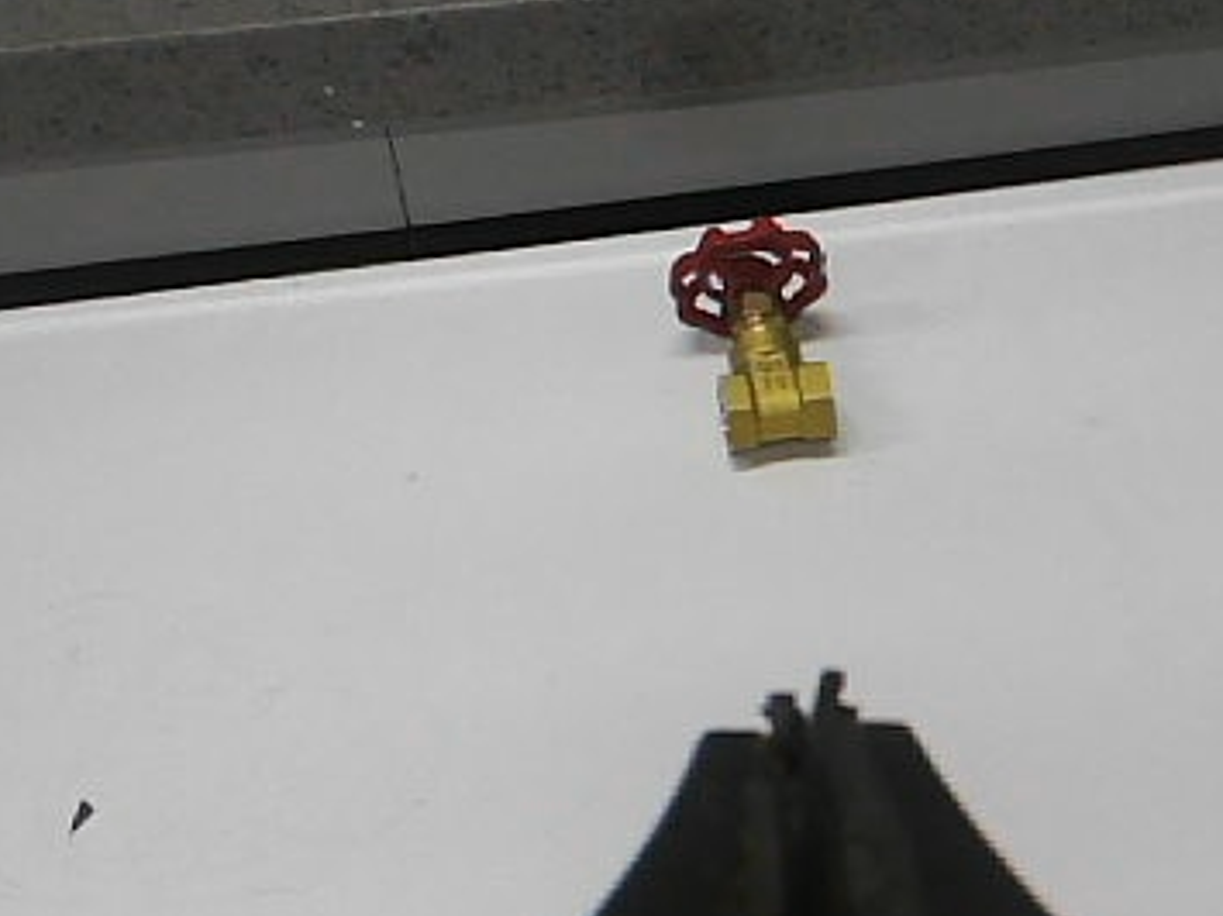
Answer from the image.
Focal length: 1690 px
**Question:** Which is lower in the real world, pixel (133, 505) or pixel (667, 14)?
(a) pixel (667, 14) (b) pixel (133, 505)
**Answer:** b

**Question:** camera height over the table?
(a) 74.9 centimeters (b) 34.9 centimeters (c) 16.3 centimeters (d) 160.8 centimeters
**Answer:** b

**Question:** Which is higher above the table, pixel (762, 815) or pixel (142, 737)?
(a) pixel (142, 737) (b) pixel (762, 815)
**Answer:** b

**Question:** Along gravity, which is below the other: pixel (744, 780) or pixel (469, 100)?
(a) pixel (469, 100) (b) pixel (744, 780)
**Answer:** a

